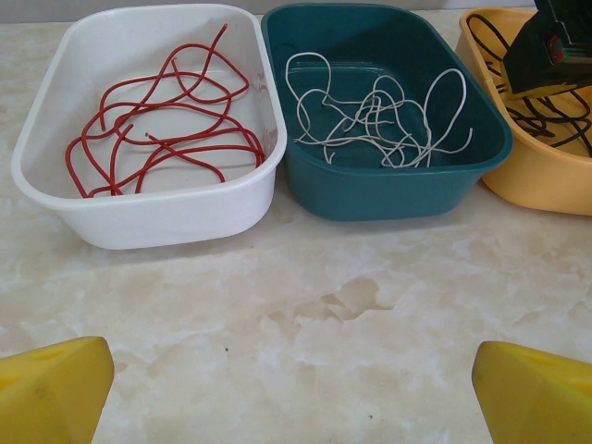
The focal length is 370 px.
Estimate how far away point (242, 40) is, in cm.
35.4
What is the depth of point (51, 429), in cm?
7.3
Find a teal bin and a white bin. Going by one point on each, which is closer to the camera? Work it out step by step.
Teal bin: pixel (388, 194), depth ~ 24.0 cm
White bin: pixel (139, 227), depth ~ 21.3 cm
Compare the depths: 21.3 < 24.0
Closer: white bin
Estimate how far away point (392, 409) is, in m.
0.198
